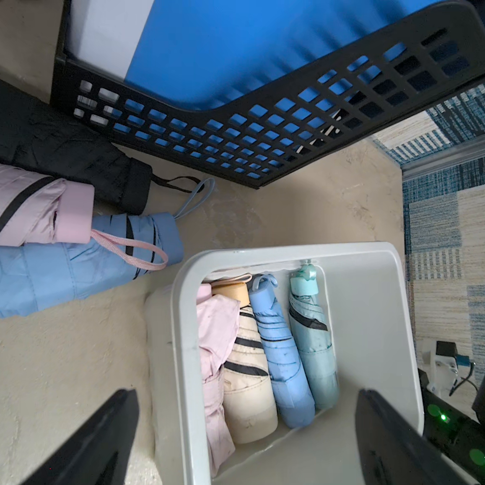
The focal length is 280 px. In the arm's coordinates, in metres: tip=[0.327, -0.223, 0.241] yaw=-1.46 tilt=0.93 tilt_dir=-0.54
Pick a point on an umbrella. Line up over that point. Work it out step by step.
Umbrella: at (308, 320)
Going straight down, the gripper lands at: (100, 347)
Gap right in the picture: about 0.230 m
Gap up in the picture: about 0.019 m
Picture right, in the arm's axes = (cos(yaw), sin(yaw)) = (cos(-1.46), sin(-1.46)) = (0.111, -0.994)
Picture up, in the arm's axes = (-sin(yaw), cos(yaw)) = (0.994, 0.111)
Move = gap right * picture right + gap up * picture up = 0.230 * (0.111, -0.994) + 0.019 * (0.994, 0.111) = (0.044, -0.227) m
Target = tip + move = (0.327, -0.223) + (0.044, -0.227) = (0.371, -0.450) m
Distance to move = sqrt(0.044^2 + (-0.227)^2) = 0.231 m
Lined up to begin with (within 0.02 m)? 0.231 >= 0.02, so no
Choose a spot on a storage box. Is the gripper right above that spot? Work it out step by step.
Storage box: at (300, 465)
Going straight down, the gripper lands at: (100, 347)
Gap right in the picture: about 0.173 m
Gap up in the picture: about -0.111 m
Picture right, in the arm's axes = (cos(yaw), sin(yaw)) = (cos(-1.46), sin(-1.46)) = (0.111, -0.994)
Picture up, in the arm's axes = (-sin(yaw), cos(yaw)) = (0.994, 0.111)
Move = gap right * picture right + gap up * picture up = 0.173 * (0.111, -0.994) + (-0.111) * (0.994, 0.111) = (-0.091, -0.184) m
Target = tip + move = (0.327, -0.223) + (-0.091, -0.184) = (0.236, -0.407) m
Distance to move = sqrt((-0.091)^2 + (-0.184)^2) = 0.205 m
Lined up (within 0.02 m)? 0.205 >= 0.02, so no
